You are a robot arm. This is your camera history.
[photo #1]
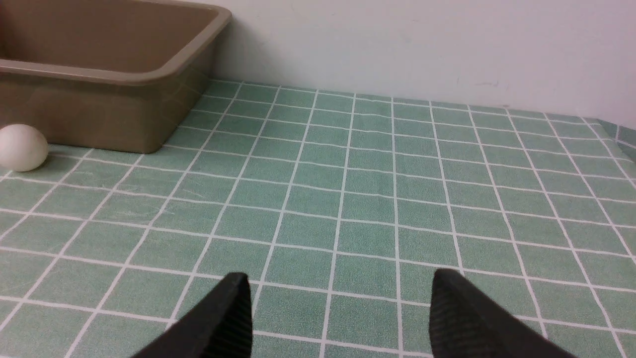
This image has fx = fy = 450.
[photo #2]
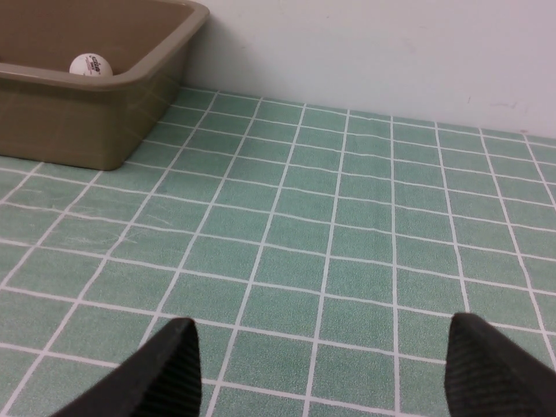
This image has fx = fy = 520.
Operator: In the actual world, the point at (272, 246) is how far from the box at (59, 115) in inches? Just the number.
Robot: 7.2
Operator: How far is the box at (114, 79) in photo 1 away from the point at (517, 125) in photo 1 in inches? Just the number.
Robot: 17.1
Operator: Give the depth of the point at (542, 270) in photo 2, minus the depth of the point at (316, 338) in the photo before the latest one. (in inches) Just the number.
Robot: 3.9
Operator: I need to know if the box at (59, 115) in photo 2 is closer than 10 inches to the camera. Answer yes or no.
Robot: no
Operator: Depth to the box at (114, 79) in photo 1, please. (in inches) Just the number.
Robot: 14.0
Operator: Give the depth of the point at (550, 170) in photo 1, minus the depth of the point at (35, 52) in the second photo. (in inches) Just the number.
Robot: -4.7
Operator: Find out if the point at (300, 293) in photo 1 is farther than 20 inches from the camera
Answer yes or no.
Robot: no
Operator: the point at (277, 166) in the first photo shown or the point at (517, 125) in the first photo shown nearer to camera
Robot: point at (277, 166) in the first photo shown
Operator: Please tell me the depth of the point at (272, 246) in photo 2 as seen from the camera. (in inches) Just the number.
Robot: 14.7
